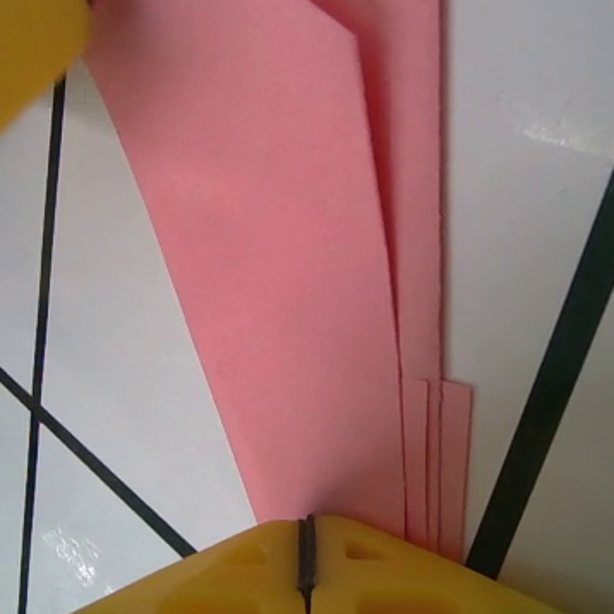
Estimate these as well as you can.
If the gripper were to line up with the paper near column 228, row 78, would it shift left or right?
left
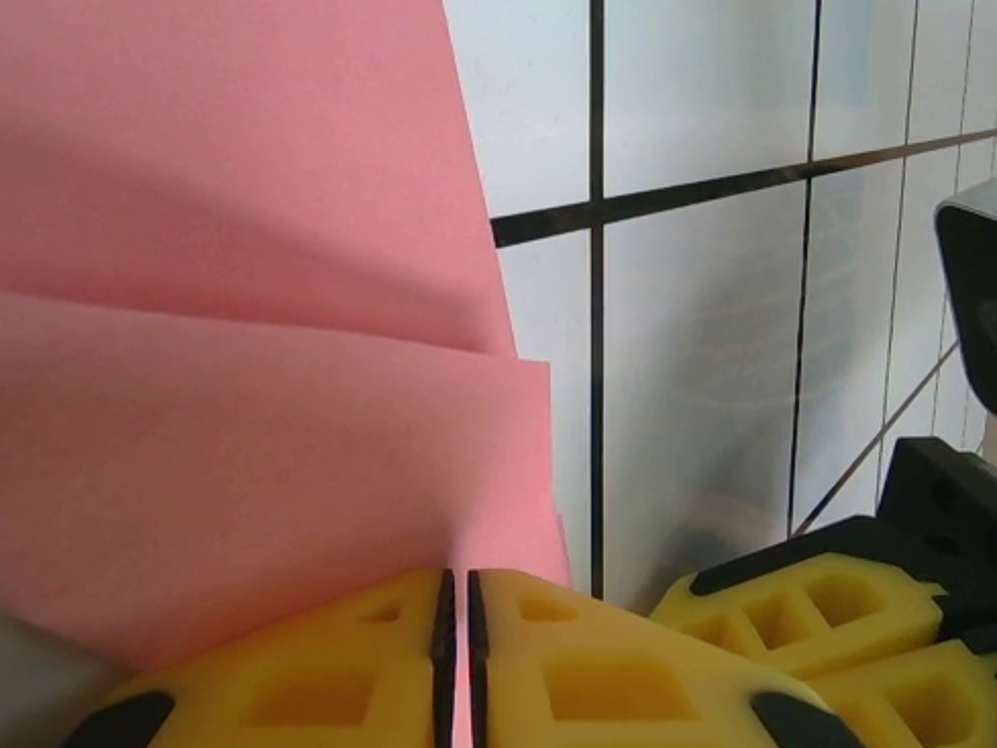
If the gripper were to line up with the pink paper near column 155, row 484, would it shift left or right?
left
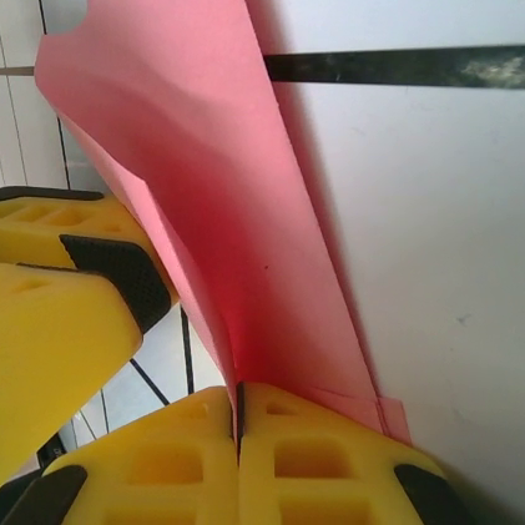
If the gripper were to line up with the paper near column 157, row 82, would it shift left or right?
left
